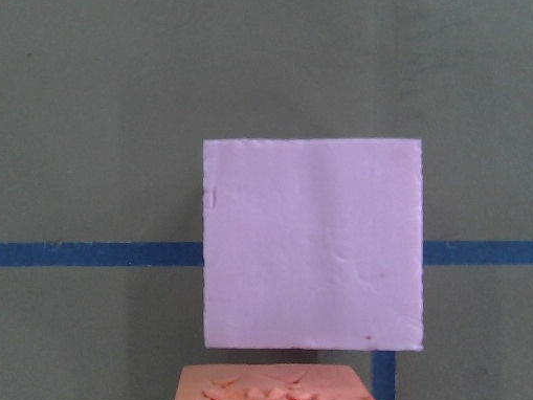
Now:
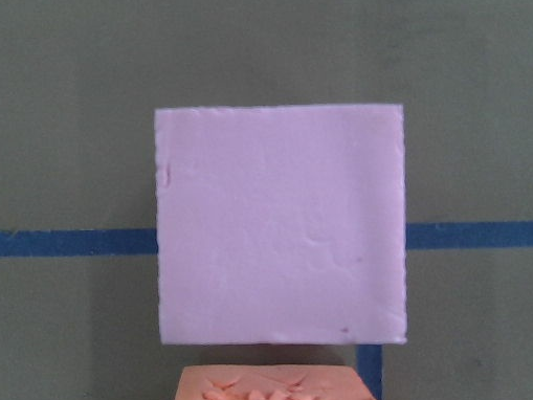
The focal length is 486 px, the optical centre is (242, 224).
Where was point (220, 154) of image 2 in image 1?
[260, 180]
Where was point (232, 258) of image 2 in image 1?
[270, 272]
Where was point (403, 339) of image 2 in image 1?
[420, 347]
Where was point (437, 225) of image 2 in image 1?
[447, 243]
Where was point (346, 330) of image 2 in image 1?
[369, 338]
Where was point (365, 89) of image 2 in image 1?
[383, 118]
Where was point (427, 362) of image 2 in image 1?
[437, 370]
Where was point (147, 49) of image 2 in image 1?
[184, 79]
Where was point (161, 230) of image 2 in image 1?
[207, 246]
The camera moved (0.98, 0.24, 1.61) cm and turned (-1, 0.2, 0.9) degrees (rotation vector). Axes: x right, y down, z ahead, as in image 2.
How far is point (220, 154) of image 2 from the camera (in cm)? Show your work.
In image 1: (260, 180)
Lens distortion: small
With the camera's turn undone = (260, 180) rotated by (1, -0.2, -0.9) degrees = (258, 171)
Shift in x = 258 - 220 = 38 px
Pixels from centre = 258 - 242 = 16 px
Depth = (focal length * move right - pixels from centre * move ahead) / shift = (486 * 0.98 - 16 * 1.61) / 38 = (476.28 - 25.76) / 38 = 450.52 / 38 = 11.9 cm
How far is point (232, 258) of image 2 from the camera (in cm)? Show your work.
In image 1: (270, 272)
Lens distortion: small
With the camera's turn undone = (270, 272) rotated by (1, -0.2, -0.9) degrees = (269, 263)
Shift in x = 269 - 232 = 37 px
Pixels from centre = 269 - 242 = 27 px
Depth = (focal length * move right - pixels from centre * move ahead) / shift = (486 * 0.98 - 27 * 1.61) / 37 = (476.28 - 43.47) / 37 = 432.81 / 37 = 11.7 cm
